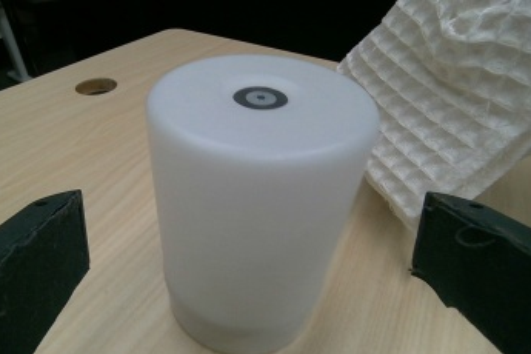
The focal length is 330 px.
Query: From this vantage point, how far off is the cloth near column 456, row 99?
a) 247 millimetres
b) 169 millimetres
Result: b) 169 millimetres
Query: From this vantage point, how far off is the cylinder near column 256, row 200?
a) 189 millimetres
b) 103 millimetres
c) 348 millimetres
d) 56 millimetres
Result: b) 103 millimetres
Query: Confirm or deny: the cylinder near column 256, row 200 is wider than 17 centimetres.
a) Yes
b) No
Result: b) No
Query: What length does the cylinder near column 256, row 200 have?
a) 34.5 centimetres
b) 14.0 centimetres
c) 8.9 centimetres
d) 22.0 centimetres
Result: b) 14.0 centimetres
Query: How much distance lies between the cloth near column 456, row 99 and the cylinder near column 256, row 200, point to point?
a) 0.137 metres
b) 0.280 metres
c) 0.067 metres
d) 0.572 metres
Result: a) 0.137 metres
